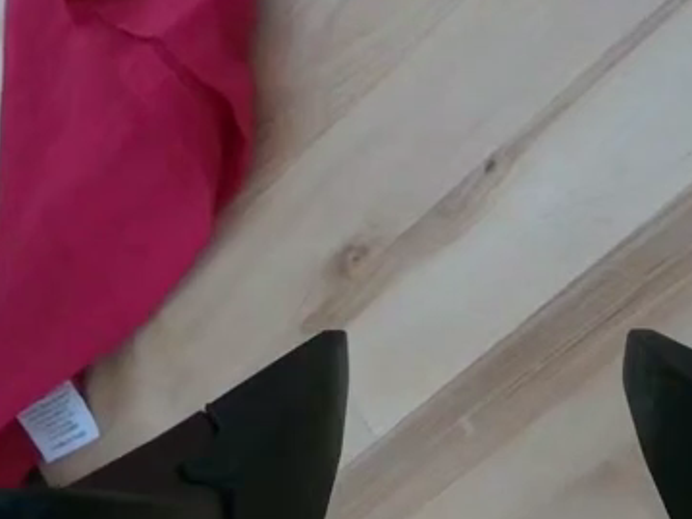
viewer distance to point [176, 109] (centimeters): 21.3
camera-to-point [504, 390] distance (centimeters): 19.3
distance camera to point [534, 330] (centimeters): 19.0
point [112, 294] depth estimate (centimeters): 24.9
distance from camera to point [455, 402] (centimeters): 19.9
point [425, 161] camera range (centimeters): 20.8
